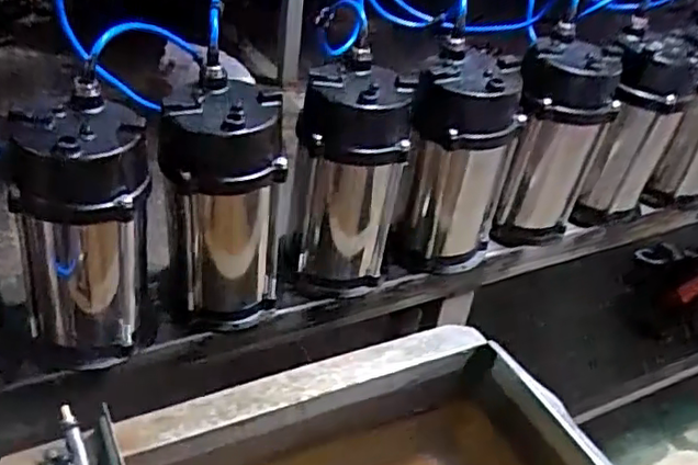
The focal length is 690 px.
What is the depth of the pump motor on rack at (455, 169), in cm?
82.8
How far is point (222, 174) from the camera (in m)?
0.682
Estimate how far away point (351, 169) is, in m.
0.743
